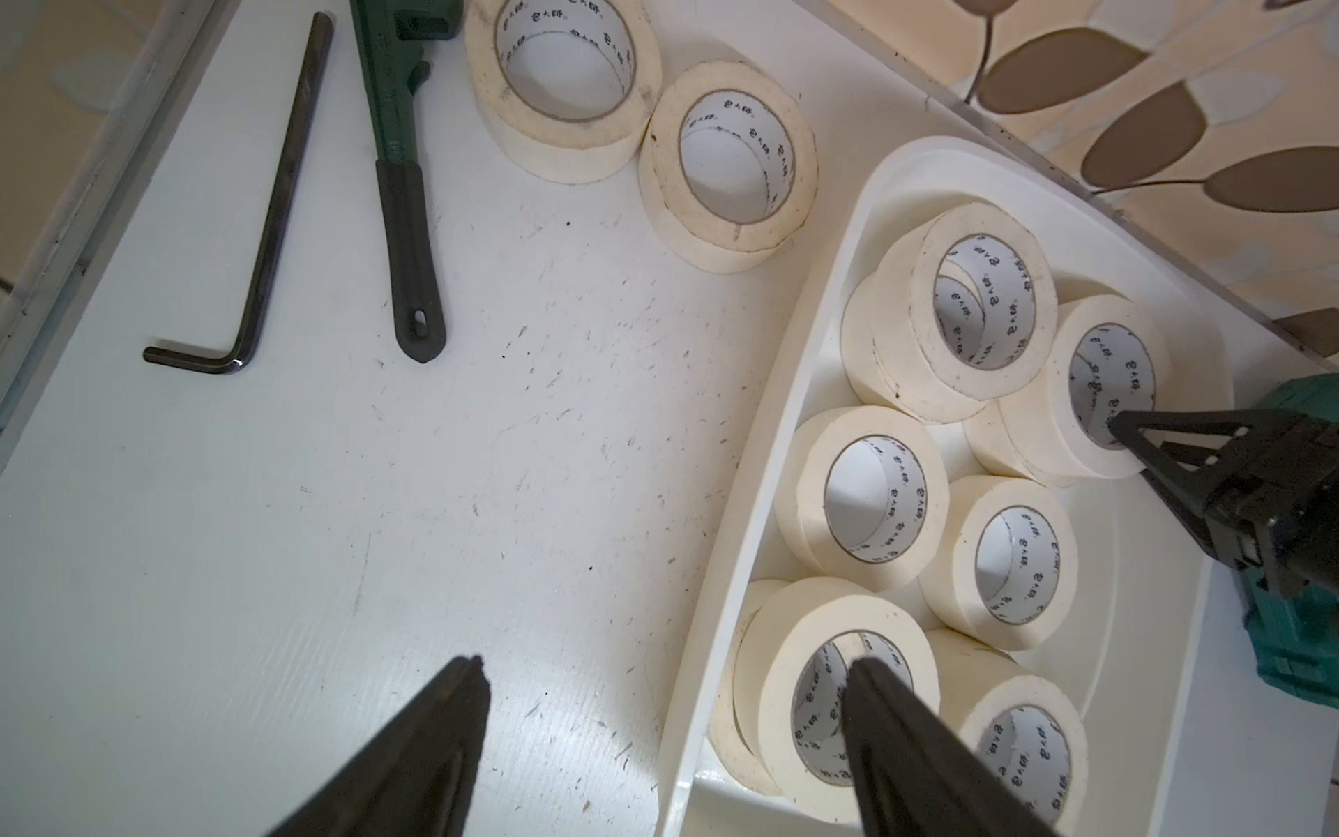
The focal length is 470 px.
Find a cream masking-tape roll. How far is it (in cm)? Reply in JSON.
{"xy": [727, 167], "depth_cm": 33.2}
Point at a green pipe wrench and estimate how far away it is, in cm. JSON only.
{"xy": [411, 27], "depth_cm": 27.4}
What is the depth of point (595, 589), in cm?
30.0
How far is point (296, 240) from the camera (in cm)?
26.6
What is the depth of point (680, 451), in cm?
31.7
